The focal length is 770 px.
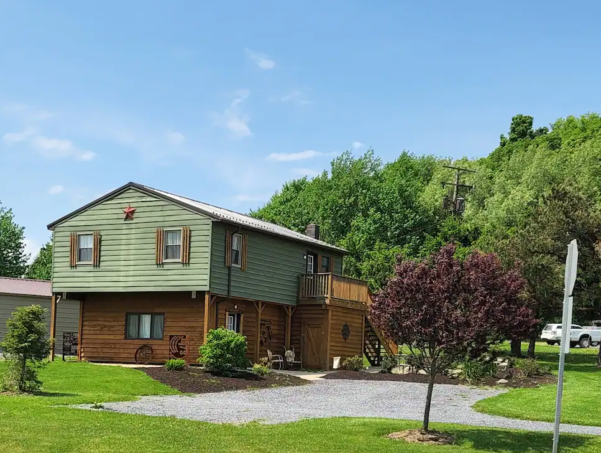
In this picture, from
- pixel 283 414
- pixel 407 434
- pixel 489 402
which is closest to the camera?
pixel 407 434

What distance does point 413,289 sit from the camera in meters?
14.7

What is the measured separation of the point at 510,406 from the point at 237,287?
41.0ft

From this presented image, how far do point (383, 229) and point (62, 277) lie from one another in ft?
113

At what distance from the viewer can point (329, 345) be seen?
105 feet

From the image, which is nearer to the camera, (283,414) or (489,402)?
(283,414)

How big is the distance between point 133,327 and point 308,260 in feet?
28.9

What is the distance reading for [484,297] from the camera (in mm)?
14467

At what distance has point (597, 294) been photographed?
33.3 metres

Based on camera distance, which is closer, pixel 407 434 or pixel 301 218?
pixel 407 434

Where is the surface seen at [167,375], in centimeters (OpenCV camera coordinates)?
(-417, 467, 2403)

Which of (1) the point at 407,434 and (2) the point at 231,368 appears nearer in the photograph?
(1) the point at 407,434

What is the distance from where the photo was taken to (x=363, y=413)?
18.6 m

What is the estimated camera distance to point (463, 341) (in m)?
14.2

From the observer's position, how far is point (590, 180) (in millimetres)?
57075

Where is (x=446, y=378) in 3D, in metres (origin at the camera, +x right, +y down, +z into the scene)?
(5.43, 5.63, 28.28)

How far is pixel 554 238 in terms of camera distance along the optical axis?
33.5 meters

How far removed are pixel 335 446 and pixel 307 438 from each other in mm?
785

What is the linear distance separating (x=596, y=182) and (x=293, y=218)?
25.9 meters

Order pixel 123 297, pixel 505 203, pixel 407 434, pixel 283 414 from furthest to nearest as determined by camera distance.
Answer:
pixel 505 203 → pixel 123 297 → pixel 283 414 → pixel 407 434

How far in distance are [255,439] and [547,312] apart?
25057mm

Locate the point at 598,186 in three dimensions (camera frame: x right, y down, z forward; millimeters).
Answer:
(22419, -3020, 57330)

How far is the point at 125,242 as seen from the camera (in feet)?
101
